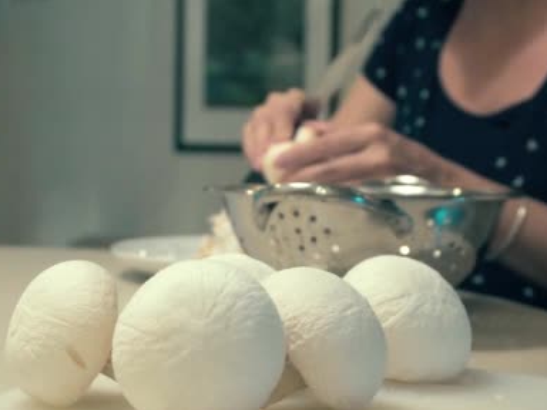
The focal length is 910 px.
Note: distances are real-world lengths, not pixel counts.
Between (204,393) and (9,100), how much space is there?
10.2 ft

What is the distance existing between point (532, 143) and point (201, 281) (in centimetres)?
73

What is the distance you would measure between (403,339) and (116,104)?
288 centimetres

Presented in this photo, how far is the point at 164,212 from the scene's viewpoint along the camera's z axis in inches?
125

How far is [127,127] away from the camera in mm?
3196

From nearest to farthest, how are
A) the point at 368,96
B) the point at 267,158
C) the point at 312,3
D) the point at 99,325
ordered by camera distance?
1. the point at 99,325
2. the point at 267,158
3. the point at 368,96
4. the point at 312,3

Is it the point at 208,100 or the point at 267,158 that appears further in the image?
the point at 208,100

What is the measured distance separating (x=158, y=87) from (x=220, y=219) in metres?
2.39

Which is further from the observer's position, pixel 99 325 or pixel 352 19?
pixel 352 19

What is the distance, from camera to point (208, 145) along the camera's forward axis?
312 centimetres

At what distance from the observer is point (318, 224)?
0.62 m

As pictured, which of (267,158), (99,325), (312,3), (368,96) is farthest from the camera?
(312,3)

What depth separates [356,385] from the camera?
36 cm

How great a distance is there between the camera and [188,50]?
122 inches

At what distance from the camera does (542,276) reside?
2.64ft

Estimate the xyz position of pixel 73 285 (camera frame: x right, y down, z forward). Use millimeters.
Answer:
(-82, 33, 367)

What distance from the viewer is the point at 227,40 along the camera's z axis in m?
3.06

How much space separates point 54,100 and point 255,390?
304 cm

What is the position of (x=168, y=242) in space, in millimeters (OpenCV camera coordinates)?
(-111, 40, 957)

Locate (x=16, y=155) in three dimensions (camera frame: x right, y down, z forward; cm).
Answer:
(-93, -18, 328)

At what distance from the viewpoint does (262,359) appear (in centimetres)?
33

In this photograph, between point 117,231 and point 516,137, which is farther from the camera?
point 117,231

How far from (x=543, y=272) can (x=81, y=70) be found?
2.63 metres
